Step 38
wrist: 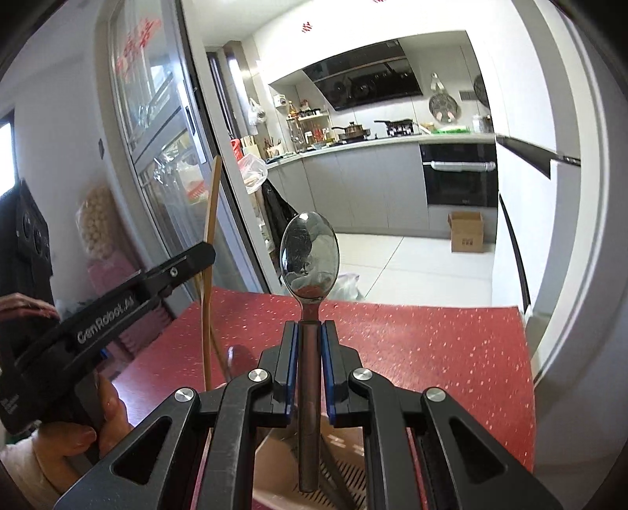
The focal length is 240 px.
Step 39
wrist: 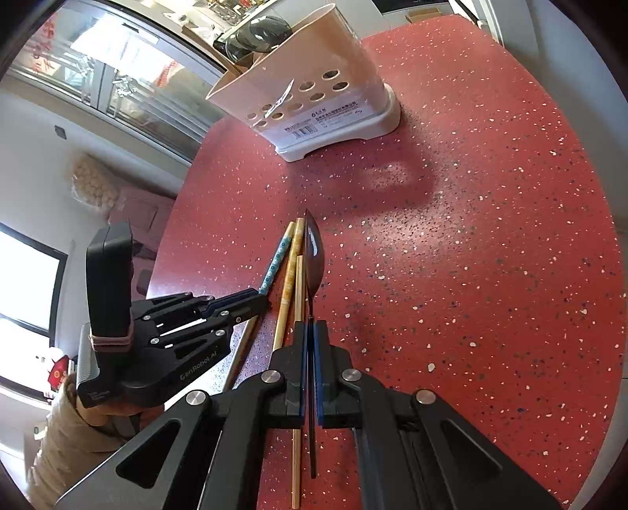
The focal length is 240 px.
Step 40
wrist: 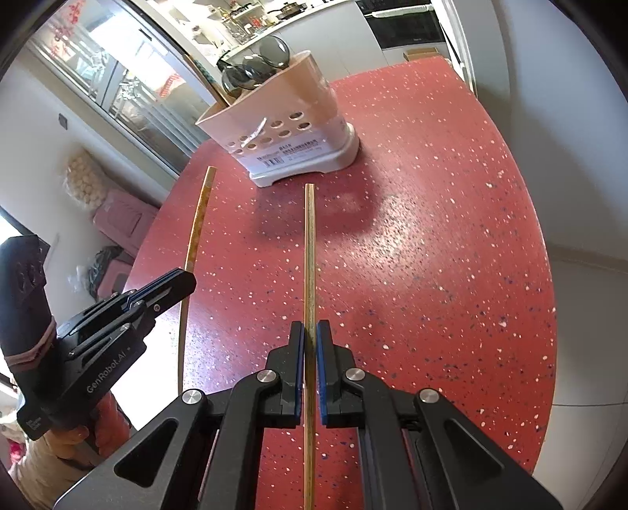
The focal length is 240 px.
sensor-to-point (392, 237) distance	19 centimeters
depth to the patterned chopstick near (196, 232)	17 centimeters
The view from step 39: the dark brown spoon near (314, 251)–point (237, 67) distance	24 centimeters
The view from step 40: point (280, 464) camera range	14 centimeters
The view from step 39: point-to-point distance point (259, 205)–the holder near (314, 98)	15 centimeters
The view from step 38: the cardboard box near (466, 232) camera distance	133 centimeters
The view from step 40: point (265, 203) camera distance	30 centimeters
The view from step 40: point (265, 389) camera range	7 centimeters
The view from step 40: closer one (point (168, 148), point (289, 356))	point (289, 356)
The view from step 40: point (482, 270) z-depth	14 centimeters
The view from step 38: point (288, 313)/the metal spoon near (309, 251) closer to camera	the metal spoon near (309, 251)
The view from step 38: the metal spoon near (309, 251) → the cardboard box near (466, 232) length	161 centimeters
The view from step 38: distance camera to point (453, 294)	114 centimeters
